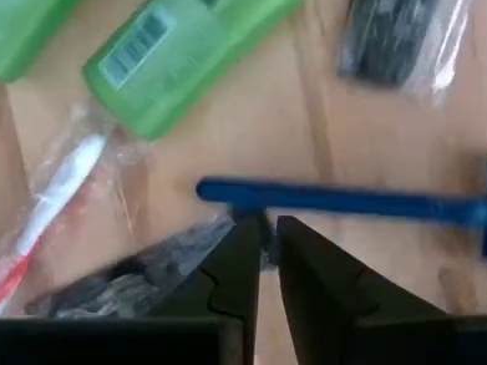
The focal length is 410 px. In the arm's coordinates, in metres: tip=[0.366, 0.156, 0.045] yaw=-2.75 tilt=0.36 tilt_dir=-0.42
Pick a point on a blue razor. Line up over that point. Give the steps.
Blue razor: at (364, 201)
Going straight down, the gripper lands at: (290, 202)
Error right in the image ~ 0.025 m
Error up in the image ~ 0.001 m
Image right, in the arm's axes = (cos(yaw), sin(yaw)) = (cos(-2.75), sin(-2.75)) = (-0.924, -0.382)
Image up, in the arm's axes = (-sin(yaw), cos(yaw)) = (0.382, -0.924)
Move = error right * image right + error up * image up = 0.025 * (-0.924, -0.382) + 0.001 * (0.382, -0.924) = (-0.023, -0.010) m
Target = tip + move = (0.366, 0.156) + (-0.023, -0.010) = (0.343, 0.146) m
Length of the move = sqrt((-0.023)**2 + (-0.010)**2) = 0.025 m
Already lined up (within 0.02 m)? 0.025 >= 0.02, so no
